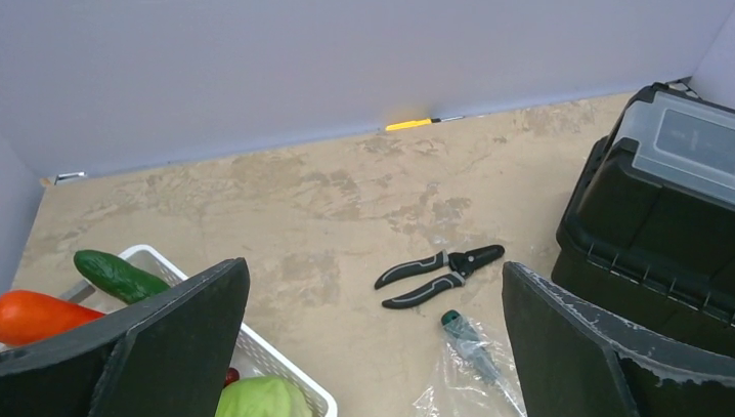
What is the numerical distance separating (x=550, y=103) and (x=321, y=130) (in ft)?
1.37

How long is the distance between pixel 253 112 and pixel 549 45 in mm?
498

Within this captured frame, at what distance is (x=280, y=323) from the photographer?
1.718 ft

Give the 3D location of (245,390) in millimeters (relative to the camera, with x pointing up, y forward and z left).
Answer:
(-154, 382, 103)

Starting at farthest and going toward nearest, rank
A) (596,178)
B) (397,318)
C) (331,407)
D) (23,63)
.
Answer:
(23,63)
(397,318)
(596,178)
(331,407)

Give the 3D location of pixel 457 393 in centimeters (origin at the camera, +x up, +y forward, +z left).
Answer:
(-19.5, 46.4, -9.5)

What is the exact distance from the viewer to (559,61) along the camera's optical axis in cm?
74.5

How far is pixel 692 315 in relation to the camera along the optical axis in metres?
0.41

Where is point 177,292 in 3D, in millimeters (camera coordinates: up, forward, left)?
(-21, 112, 46)

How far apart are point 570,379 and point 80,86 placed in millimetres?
698

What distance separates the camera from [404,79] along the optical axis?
2.316 ft

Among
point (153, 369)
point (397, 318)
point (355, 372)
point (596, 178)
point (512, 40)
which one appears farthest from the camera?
point (512, 40)

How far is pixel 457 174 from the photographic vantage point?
672 millimetres

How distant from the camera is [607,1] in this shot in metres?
0.67

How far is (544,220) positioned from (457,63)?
28.9 centimetres

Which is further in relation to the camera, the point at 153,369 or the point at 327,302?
the point at 327,302

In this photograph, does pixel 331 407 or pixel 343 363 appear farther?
pixel 343 363

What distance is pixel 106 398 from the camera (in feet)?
0.26

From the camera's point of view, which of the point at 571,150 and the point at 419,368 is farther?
the point at 571,150

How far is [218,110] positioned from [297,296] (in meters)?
0.32

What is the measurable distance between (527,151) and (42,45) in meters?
0.69

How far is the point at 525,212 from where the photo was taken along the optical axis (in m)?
0.62

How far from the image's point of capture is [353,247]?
1.940 feet
